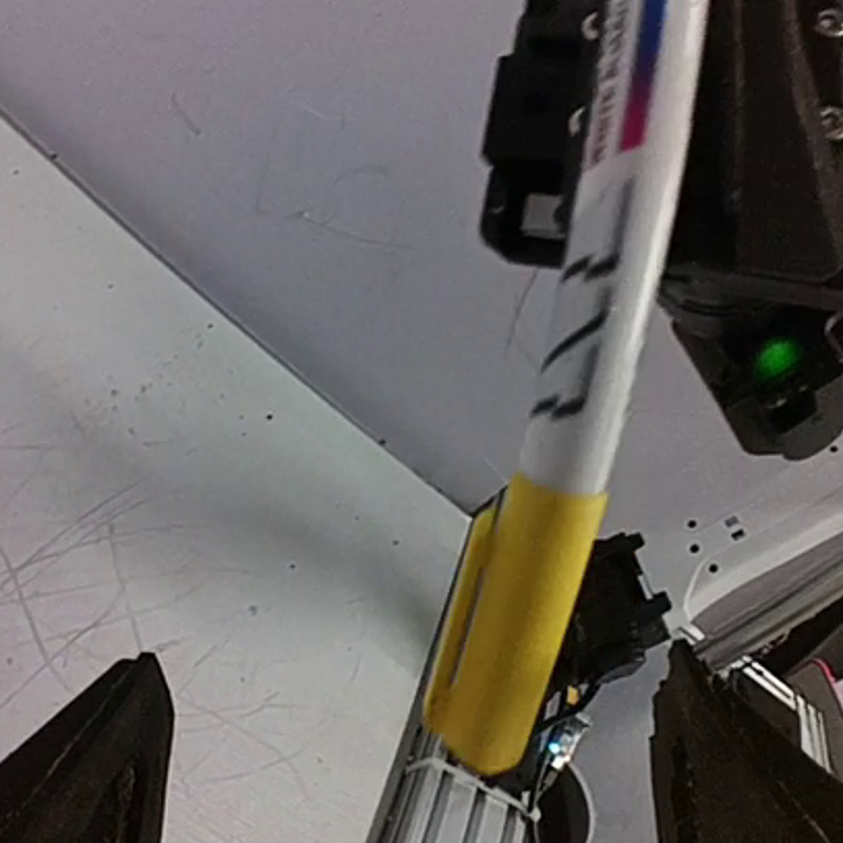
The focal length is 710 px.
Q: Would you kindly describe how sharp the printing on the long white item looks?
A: The printing looks blurry and is hard to read.
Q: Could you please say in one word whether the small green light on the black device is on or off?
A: On
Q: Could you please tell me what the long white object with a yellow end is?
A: It looks like a marker with a white barrel and a yellow cap.
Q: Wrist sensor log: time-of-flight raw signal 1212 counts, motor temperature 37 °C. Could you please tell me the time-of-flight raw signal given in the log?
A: 1212 counts
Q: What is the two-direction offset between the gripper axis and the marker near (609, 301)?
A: 1.7 cm right and 6.3 cm up.
